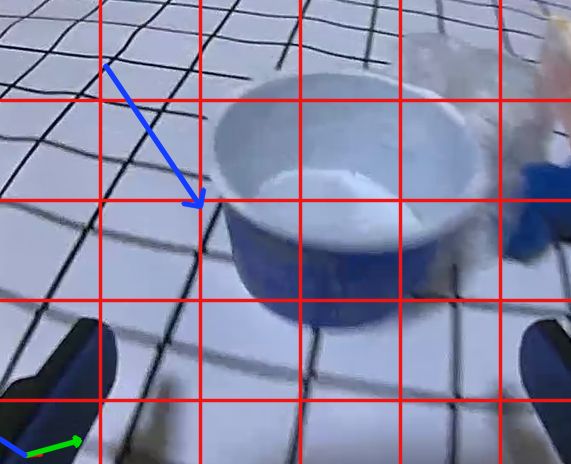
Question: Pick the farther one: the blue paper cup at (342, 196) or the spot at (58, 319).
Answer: The blue paper cup at (342, 196)

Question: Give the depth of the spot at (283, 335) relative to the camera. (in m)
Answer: 0.164 m

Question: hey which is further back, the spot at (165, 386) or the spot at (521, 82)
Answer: The spot at (521, 82)

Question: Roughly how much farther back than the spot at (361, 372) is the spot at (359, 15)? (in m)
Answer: 0.162 m

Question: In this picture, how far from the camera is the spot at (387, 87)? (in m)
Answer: 0.174 m

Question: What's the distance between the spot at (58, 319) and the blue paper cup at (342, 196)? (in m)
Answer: 0.113 m

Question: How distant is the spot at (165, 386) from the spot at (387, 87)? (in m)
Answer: 0.122 m

